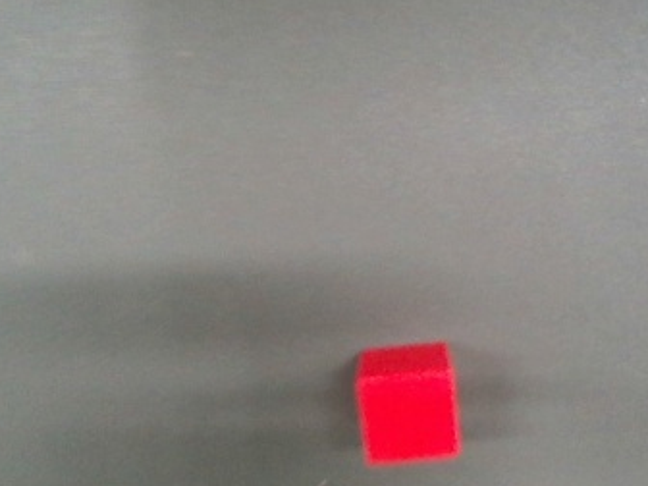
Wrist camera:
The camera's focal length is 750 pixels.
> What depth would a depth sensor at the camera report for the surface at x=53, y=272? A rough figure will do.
314 mm
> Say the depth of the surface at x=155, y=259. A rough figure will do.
309 mm
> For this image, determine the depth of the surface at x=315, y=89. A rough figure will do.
293 mm
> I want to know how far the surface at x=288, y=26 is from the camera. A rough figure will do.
290 mm
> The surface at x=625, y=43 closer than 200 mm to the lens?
no
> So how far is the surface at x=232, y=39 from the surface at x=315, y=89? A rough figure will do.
37 mm
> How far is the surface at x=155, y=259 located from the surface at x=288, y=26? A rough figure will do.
107 mm
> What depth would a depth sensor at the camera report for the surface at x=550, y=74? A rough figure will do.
283 mm
